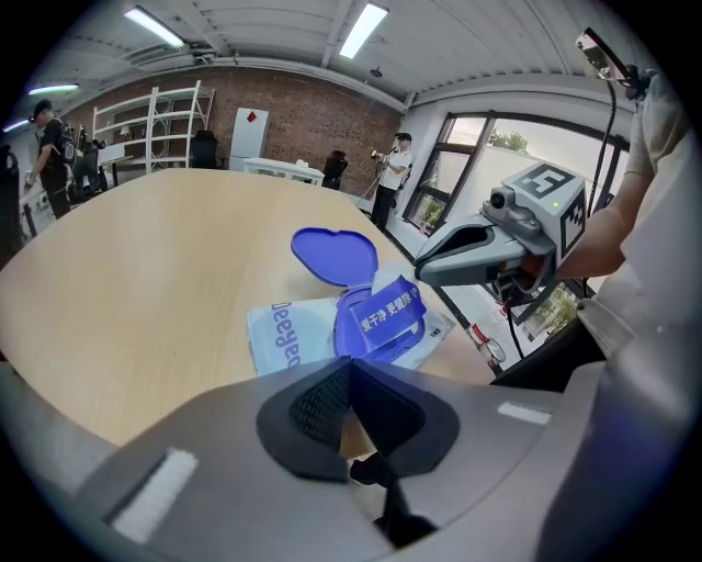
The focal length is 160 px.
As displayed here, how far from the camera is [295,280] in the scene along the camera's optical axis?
0.219m

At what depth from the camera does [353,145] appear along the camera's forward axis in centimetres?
308.0

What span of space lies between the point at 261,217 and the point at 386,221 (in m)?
3.153

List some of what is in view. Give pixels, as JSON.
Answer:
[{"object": "crumpled white wipe", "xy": [388, 279]}, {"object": "person", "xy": [389, 177]}]

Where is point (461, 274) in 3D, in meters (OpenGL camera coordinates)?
(0.101, 0.002, -0.132)

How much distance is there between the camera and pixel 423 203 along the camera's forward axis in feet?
9.474

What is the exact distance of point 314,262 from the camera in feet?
0.568

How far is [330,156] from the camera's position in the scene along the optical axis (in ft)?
8.476

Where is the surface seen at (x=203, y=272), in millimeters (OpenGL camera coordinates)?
(-189, 6, -174)

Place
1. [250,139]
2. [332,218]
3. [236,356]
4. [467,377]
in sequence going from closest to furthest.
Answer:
1. [236,356]
2. [467,377]
3. [332,218]
4. [250,139]

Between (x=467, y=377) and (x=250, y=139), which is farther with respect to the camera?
(x=250, y=139)

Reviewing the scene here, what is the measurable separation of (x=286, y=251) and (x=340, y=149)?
155.36 inches

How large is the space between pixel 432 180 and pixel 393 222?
3.603 feet

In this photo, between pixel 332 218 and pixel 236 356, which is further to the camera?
pixel 332 218

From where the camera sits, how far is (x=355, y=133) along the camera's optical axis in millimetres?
2916

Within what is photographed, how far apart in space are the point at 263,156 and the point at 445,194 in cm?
362.5

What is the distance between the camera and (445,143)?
217.0cm

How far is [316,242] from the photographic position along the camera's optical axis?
0.602 feet
